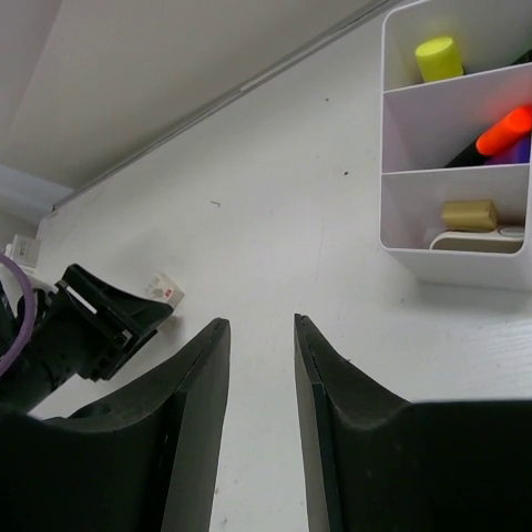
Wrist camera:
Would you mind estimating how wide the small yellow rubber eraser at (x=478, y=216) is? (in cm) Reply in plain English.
From the image, the width of the small yellow rubber eraser at (x=478, y=216) is estimated at 2.1 centimeters.
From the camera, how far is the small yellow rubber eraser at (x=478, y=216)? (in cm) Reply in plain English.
The small yellow rubber eraser at (x=478, y=216) sits 29.1 centimeters from the camera.
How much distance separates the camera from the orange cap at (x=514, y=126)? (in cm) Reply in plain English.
Measured from the camera, the orange cap at (x=514, y=126) is 26.1 centimeters away.
